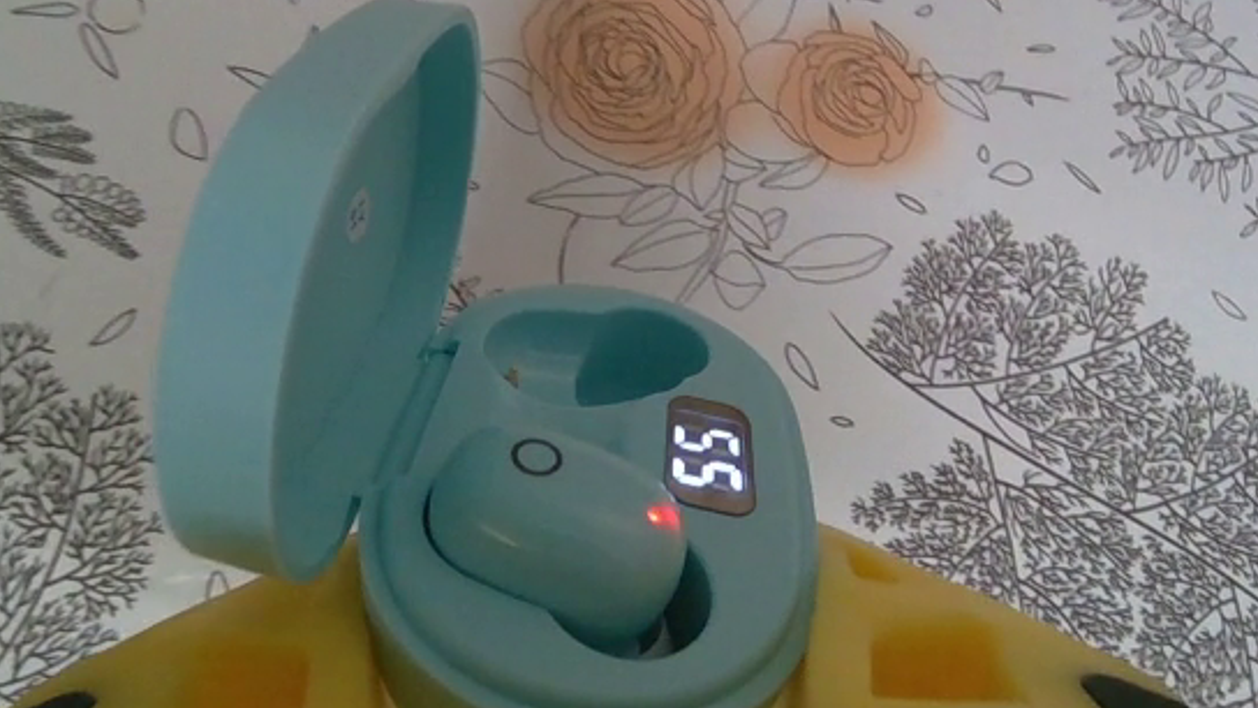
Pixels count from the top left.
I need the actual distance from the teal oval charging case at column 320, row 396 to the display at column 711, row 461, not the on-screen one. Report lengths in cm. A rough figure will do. roughly 4 cm
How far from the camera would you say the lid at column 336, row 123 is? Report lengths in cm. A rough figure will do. roughly 6 cm
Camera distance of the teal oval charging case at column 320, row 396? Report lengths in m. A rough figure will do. roughly 0.07 m
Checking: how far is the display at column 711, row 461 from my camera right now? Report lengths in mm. roughly 83 mm
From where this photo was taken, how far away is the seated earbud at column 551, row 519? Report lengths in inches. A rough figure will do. roughly 3 in
